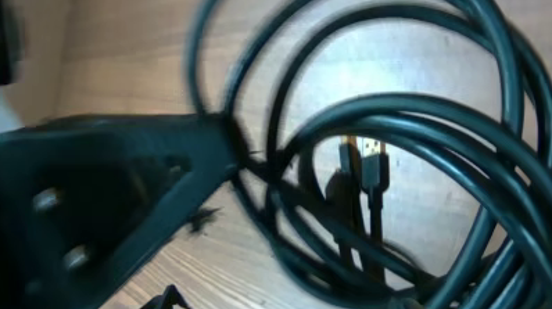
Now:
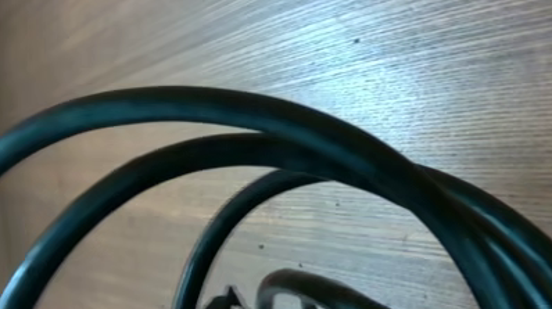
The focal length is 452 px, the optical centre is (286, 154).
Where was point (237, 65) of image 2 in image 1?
[336, 43]
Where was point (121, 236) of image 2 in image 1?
hidden
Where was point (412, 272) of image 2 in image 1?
[448, 222]
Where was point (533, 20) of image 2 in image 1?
out of view
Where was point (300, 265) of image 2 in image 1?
hidden
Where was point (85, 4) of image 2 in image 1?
out of view
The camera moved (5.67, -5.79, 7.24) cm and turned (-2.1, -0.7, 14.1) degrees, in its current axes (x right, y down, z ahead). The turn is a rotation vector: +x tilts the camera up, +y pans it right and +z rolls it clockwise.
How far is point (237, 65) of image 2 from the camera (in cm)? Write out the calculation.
In image 1: (336, 43)
Lens distortion: small
With the camera's turn undone = (336, 43) rotated by (2.1, 0.7, -14.1) degrees = (311, 16)
Parallax in x = 311 − 237 = 74 px
Pixels from centre = 311 − 286 = 25 px
Depth = (focal length × move right − pixels from centre × move ahead) / parallax = (452 × 5.67 − 25 × 7.24) / 74 = (2562.84 − 181) / 74 = 2381.84 / 74 = 32.2 cm
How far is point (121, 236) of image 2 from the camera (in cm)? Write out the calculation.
In image 1: hidden, so can't triangulate
Depth ≈ 46.6 cm
